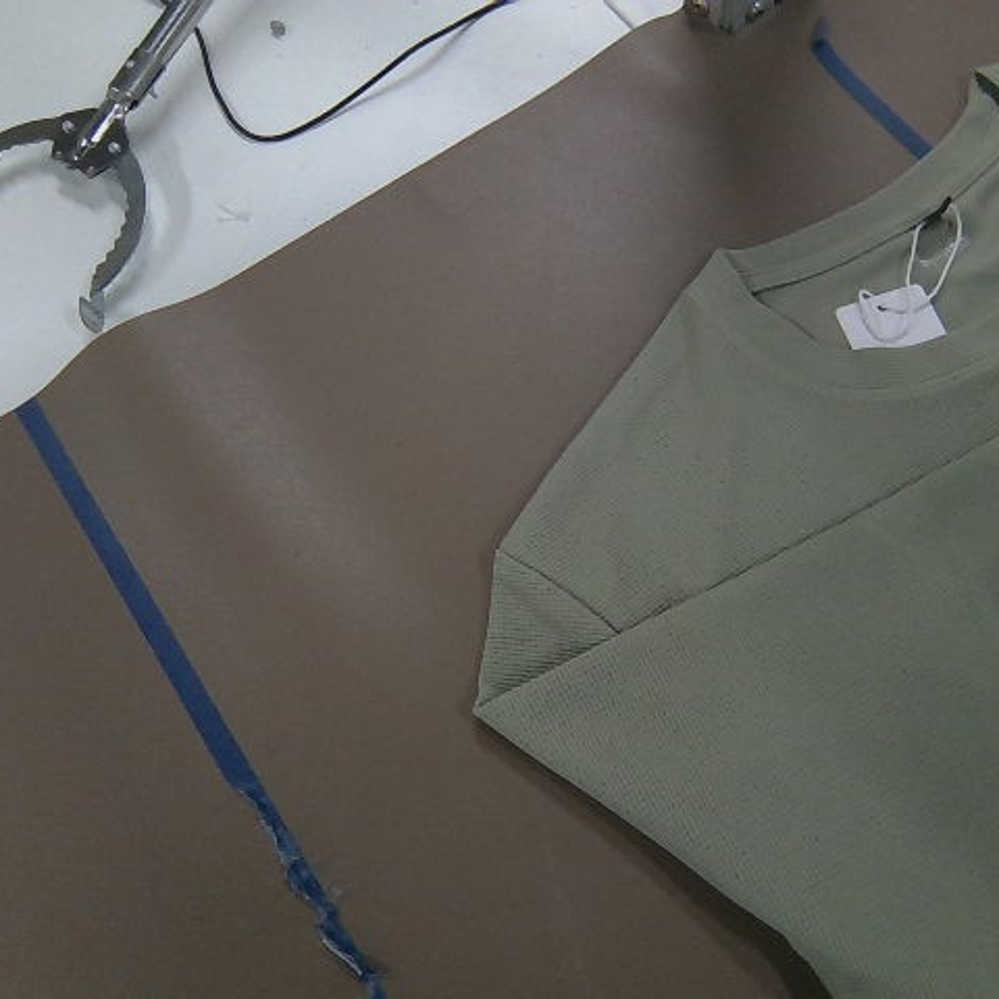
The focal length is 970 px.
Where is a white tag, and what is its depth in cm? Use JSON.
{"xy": [887, 323], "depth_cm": 41.9}
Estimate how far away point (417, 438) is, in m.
0.409
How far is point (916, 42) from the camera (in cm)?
47.3
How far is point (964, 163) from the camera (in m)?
0.446
